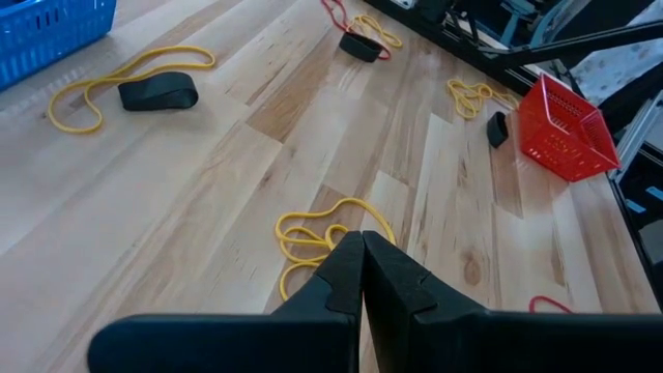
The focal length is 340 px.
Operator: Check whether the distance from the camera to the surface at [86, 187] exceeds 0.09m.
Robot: yes
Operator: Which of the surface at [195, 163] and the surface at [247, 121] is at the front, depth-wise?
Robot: the surface at [195, 163]
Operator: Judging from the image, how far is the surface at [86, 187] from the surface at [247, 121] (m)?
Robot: 0.129m
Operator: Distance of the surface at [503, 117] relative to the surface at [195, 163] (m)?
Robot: 0.396m
